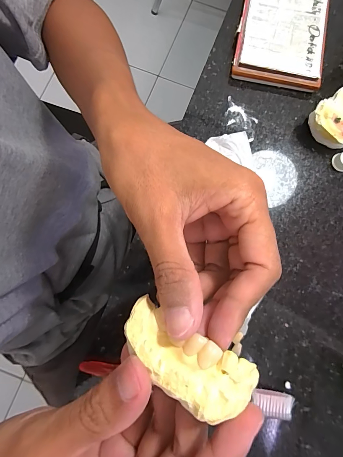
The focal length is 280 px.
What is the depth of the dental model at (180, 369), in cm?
12.6
